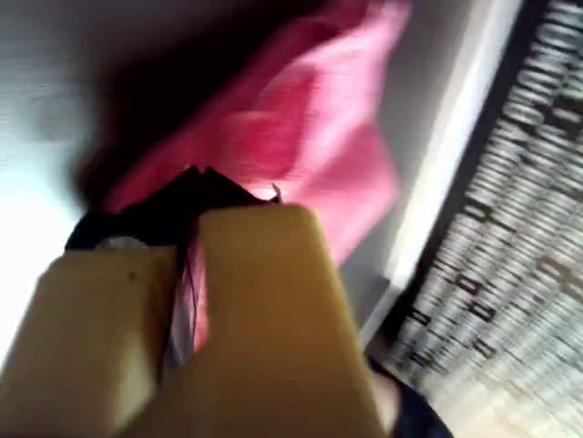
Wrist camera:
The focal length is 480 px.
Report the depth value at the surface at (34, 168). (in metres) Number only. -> 0.123
